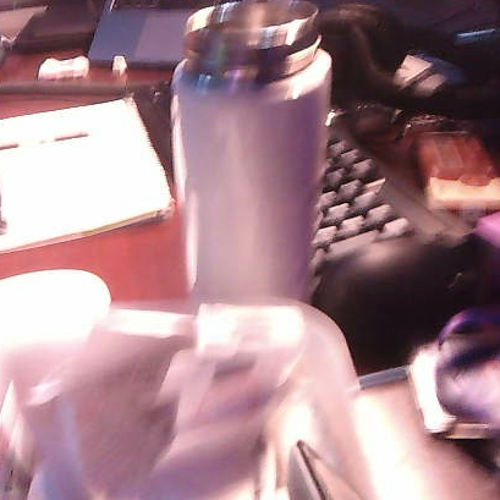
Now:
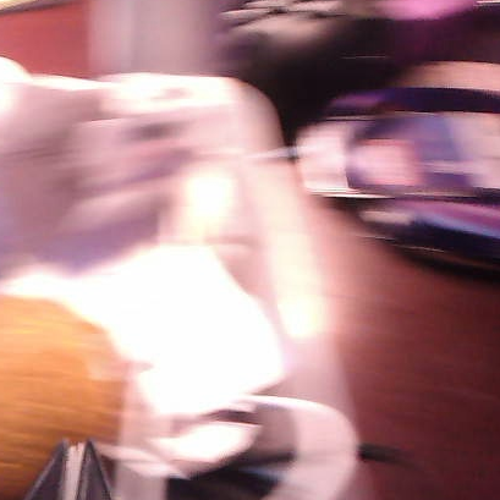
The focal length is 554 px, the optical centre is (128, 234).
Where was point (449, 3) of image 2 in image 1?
out of view
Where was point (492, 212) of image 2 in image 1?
out of view
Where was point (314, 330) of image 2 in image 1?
out of view
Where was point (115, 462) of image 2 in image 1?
out of view
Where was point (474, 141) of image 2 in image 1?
out of view
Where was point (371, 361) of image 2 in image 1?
out of view
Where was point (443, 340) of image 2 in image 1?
out of view
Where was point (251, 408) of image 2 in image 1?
out of view
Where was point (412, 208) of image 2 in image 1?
out of view
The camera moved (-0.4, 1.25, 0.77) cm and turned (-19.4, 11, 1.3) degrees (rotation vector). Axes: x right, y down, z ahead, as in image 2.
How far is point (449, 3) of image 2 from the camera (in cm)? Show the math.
In image 1: out of view, so can't triangulate
Estimated depth ≈ 36.8 cm
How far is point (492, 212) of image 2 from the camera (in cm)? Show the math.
In image 1: out of view, so can't triangulate
Estimated depth ≈ 29.7 cm
